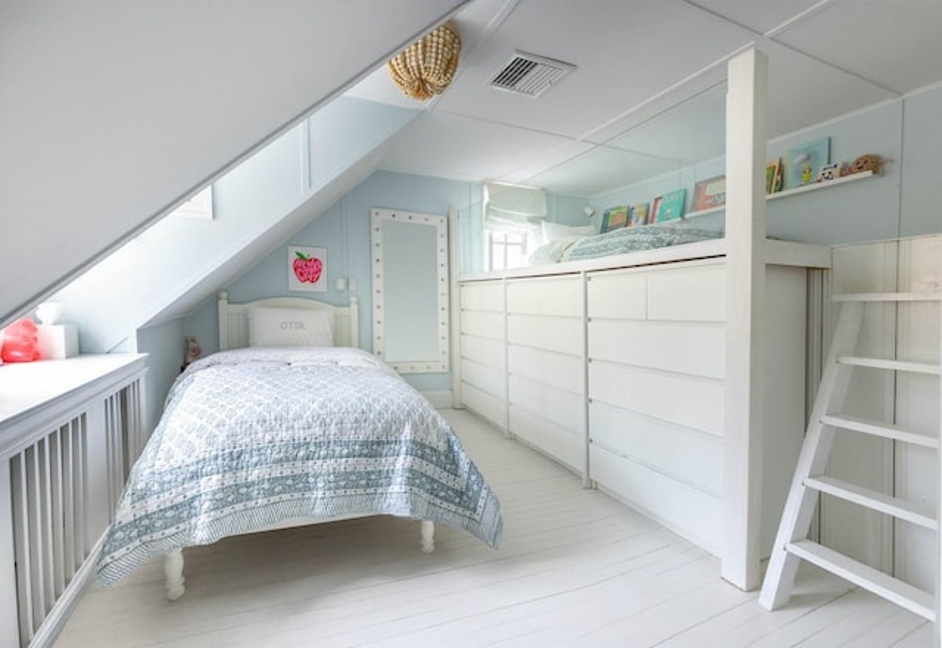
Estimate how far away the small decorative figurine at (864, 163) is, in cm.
236.7
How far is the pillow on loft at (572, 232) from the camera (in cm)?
285.8
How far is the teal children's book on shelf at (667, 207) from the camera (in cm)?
207.6
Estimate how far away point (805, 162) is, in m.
2.68
